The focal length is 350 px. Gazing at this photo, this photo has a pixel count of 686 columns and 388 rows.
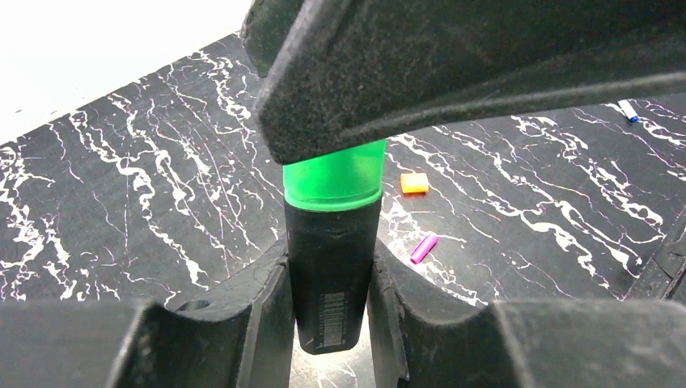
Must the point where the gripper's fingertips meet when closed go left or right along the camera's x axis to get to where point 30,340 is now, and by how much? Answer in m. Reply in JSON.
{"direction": "left", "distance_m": 0.026}

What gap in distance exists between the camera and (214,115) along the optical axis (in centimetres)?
52.5

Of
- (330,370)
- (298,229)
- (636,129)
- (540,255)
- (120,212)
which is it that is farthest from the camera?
(636,129)

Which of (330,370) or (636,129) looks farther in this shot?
(636,129)

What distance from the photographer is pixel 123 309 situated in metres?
0.036

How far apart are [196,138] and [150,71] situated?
188mm

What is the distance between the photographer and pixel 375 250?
119 millimetres

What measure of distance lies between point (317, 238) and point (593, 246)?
43.5 centimetres

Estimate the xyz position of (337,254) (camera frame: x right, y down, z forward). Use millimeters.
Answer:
(0, 16, 100)

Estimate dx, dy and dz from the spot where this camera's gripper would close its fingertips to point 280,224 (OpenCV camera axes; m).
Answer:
(-0.066, 0.015, 0.275)

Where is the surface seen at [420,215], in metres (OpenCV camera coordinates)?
(0.102, 0.022, 0.428)

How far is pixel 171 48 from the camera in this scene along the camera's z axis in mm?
588

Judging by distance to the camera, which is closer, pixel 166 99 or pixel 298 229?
pixel 298 229

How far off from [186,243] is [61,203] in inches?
7.30

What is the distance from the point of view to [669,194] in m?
0.440

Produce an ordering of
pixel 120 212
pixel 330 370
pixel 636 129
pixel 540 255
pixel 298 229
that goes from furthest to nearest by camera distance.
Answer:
pixel 636 129 → pixel 120 212 → pixel 540 255 → pixel 330 370 → pixel 298 229

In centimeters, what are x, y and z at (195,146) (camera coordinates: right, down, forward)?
(-19.9, -7.2, 49.2)

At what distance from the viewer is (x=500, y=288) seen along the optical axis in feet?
1.243

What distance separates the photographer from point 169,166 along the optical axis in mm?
473

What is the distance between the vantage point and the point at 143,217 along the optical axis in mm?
432

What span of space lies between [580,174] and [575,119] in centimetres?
10.4

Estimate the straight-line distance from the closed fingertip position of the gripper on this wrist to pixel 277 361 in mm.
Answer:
58

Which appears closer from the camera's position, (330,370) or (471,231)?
(330,370)

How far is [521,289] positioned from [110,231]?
1.579ft

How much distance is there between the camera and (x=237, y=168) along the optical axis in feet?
1.541

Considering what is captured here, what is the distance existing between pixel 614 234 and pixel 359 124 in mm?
484

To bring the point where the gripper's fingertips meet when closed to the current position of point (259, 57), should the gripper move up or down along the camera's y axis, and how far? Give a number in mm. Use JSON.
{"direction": "up", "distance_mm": 52}
